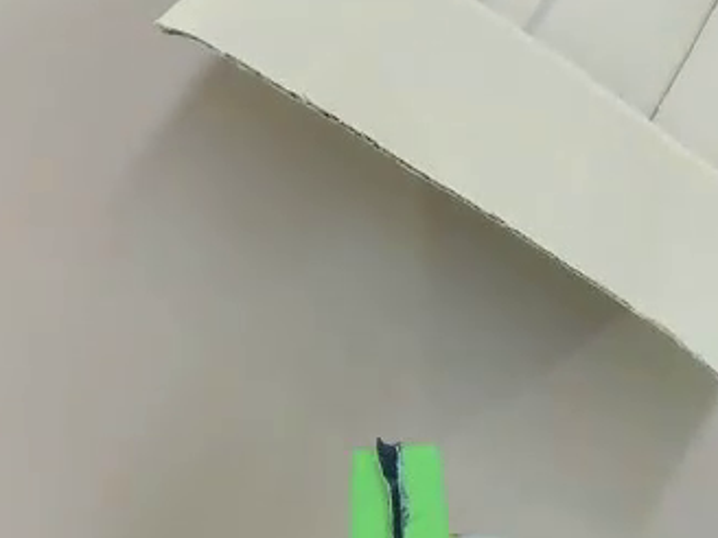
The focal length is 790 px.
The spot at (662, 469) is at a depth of 45.6 centimetres.
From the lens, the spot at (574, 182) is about 28.9 centimetres away.
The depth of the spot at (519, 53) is 33.4 centimetres.
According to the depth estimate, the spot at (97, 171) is 42.8 centimetres from the camera.
